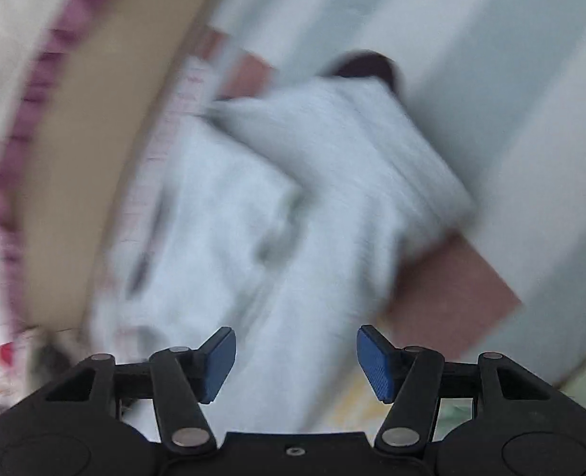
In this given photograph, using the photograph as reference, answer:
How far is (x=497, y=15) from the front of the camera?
135 mm

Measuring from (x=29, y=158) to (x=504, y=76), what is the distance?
0.559 meters

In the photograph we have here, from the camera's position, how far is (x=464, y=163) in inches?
5.94

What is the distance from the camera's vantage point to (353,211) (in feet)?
0.564

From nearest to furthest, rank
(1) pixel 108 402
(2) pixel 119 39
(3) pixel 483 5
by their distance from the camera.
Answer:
(1) pixel 108 402 → (3) pixel 483 5 → (2) pixel 119 39

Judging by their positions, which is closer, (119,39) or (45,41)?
(45,41)

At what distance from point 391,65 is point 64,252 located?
605 millimetres

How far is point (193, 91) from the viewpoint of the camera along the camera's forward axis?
1.297 ft

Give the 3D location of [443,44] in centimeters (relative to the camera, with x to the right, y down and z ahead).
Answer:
(8.0, -10.3, 16.0)

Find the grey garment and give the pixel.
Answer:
[300,210]

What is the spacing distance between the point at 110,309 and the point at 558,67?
0.630 metres

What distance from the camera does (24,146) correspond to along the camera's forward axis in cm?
38.3

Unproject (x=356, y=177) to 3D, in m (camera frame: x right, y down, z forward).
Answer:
(0.031, -0.030, 0.176)

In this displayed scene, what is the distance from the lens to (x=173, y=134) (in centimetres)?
40.6

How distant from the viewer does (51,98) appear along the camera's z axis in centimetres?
37.9

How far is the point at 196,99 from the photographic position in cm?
38.3

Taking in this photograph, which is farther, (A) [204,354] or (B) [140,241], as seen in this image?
(B) [140,241]

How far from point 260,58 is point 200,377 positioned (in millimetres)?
288
